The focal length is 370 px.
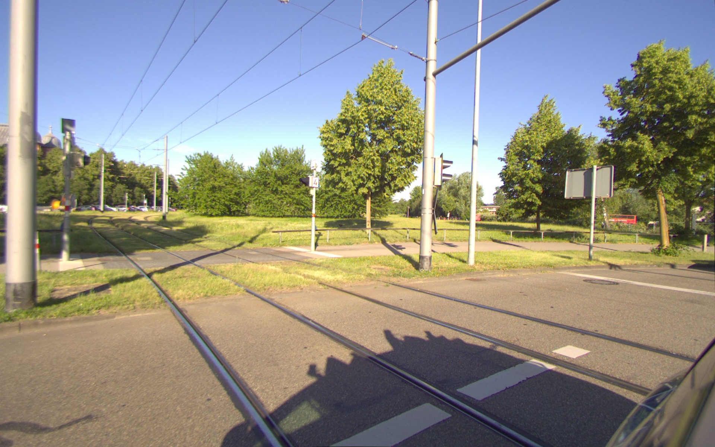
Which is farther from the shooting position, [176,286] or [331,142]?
[331,142]

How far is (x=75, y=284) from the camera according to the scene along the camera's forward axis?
712 cm

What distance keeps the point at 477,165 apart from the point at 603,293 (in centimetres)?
502

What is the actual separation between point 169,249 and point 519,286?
39.5ft

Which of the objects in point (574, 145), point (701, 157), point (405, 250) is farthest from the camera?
point (574, 145)

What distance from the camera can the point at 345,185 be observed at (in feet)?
68.7

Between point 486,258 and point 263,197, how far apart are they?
37.9 meters

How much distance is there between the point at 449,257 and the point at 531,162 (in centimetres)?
1428

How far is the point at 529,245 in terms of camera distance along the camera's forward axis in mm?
19020

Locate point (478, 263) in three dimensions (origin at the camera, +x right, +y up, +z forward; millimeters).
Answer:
(3868, -1300, 11342)

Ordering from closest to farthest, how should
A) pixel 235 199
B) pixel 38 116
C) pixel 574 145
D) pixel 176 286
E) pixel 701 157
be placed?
pixel 38 116
pixel 176 286
pixel 701 157
pixel 574 145
pixel 235 199

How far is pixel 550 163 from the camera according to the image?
2318cm

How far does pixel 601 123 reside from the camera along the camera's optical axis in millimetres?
17844

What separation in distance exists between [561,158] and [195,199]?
4109cm

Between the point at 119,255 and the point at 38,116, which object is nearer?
the point at 38,116

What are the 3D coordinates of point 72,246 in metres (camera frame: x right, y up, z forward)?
(-9.27, -0.87, 12.23)

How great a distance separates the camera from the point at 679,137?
54.7 ft

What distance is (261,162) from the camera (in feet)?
158

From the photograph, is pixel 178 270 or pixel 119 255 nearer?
pixel 178 270

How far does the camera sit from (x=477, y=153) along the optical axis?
11406 mm

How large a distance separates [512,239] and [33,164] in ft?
71.1

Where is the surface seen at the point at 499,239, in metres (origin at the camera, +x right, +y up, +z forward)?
(8.58, -1.15, 21.51)

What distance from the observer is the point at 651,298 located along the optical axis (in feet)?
23.8
